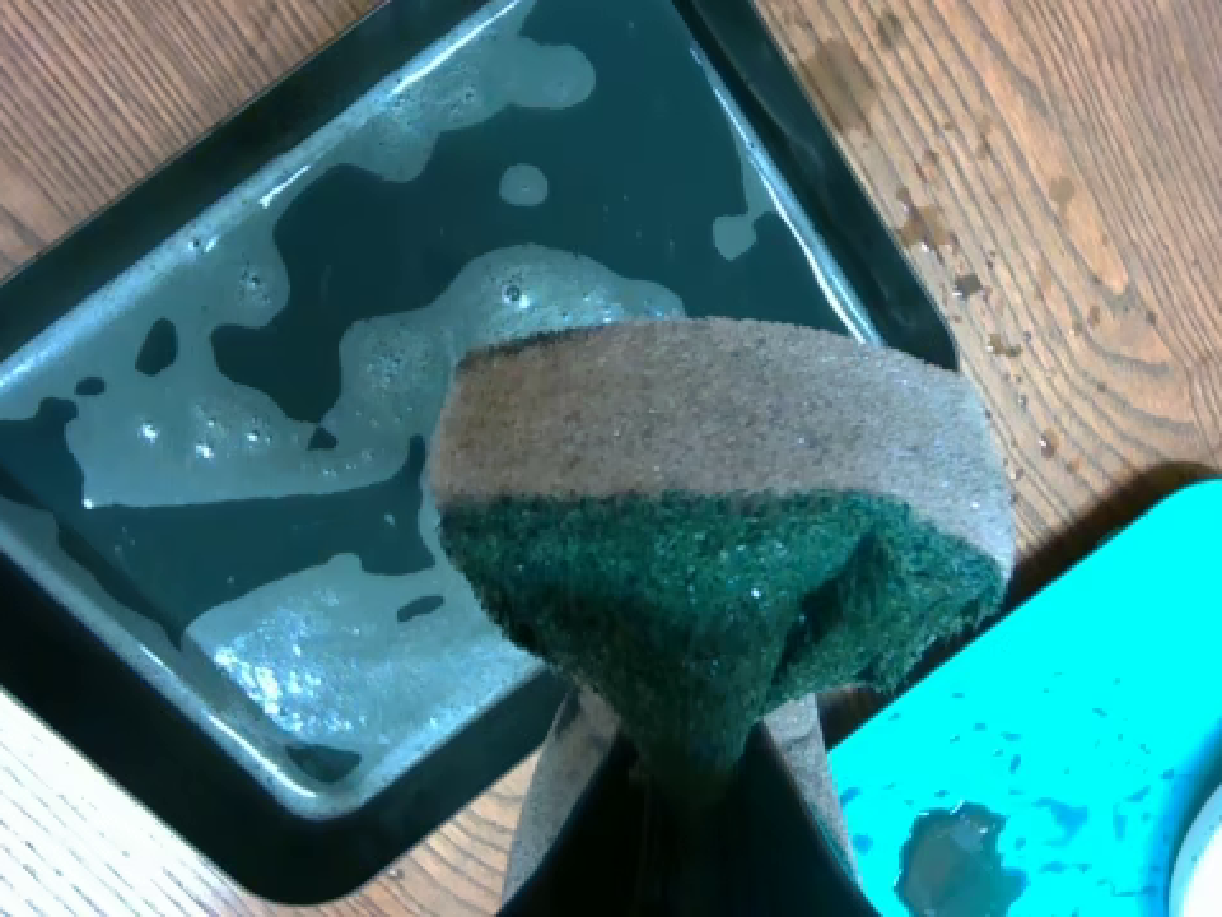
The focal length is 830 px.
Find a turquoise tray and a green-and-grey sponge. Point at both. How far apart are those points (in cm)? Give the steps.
Turquoise tray: pixel (1032, 775), depth ~ 34.5 cm
Green-and-grey sponge: pixel (716, 482), depth ~ 6.6 cm
Difference in the image plane ~ 19.3 cm
Depth difference = 34.5 - 6.6 = 27.9 cm
Distance = sqrt(difference in the image plane**2 + depth difference**2) = sqrt(19.3**2 + 27.9**2) = 33.9 cm
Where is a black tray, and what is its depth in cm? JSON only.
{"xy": [304, 811], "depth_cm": 27.3}
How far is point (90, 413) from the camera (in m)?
0.238
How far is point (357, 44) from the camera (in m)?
0.216
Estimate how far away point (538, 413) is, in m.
0.071
